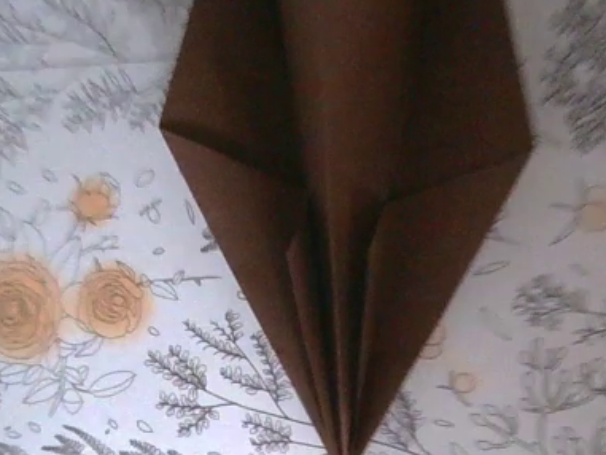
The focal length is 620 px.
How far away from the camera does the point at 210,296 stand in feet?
0.76

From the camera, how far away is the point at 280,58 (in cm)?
21.2

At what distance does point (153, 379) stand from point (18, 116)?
113 millimetres

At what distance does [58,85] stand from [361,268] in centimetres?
14.0

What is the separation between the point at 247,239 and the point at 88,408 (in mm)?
104

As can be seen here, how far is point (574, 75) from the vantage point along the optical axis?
0.20 meters

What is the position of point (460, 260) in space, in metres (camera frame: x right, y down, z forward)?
(0.047, 0.010, 0.181)

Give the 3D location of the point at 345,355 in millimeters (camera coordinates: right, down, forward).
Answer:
(13, 39, 185)

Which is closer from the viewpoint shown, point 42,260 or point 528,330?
point 528,330

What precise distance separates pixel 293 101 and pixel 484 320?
9.6 cm

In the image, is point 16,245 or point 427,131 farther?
point 16,245

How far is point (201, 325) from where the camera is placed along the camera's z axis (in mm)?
231

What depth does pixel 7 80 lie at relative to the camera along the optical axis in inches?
10.07

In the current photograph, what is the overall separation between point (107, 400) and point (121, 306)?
0.122ft

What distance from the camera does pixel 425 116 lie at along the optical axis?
0.650ft

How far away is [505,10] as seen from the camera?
0.19m

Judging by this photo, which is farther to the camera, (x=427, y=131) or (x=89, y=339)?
(x=89, y=339)

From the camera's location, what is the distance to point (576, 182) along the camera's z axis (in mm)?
196

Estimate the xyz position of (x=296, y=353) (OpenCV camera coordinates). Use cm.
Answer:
(-0.2, 3.9, 19.2)

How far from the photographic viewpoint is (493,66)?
7.30 inches

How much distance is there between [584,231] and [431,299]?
5.8 cm
